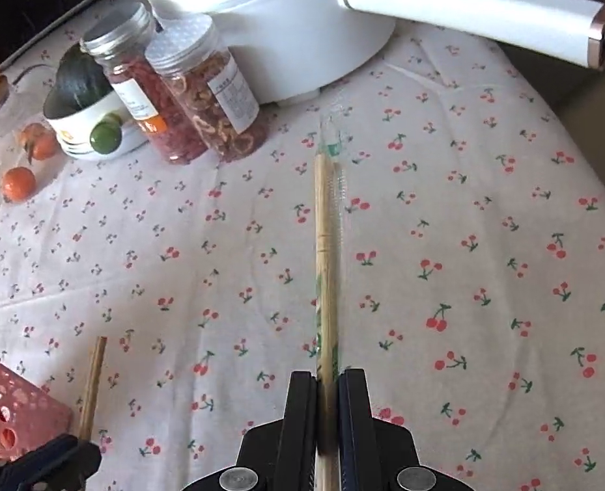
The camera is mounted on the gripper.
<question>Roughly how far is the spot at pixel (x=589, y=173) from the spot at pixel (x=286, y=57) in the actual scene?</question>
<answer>roughly 25.4 cm</answer>
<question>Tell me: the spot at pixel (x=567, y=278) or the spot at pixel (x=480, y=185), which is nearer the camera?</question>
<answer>the spot at pixel (x=567, y=278)</answer>
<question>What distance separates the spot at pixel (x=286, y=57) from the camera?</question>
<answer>roughly 38.5 cm</answer>
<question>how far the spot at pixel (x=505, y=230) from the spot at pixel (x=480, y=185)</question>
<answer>roughly 4.2 cm</answer>
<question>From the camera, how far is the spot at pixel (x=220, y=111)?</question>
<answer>roughly 37.9 cm</answer>
